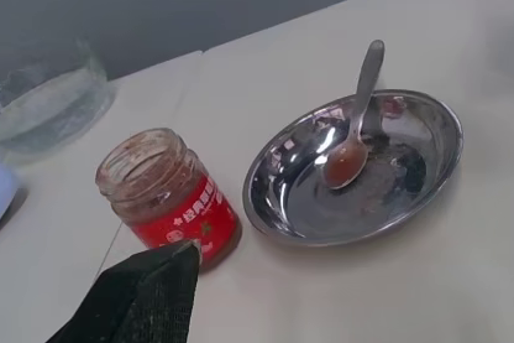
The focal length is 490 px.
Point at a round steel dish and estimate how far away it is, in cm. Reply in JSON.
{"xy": [414, 139], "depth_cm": 31.4}
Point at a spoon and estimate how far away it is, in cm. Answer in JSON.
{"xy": [345, 164], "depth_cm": 32.2}
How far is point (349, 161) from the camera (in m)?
0.322
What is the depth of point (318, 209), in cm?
30.7
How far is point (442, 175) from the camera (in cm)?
26.7
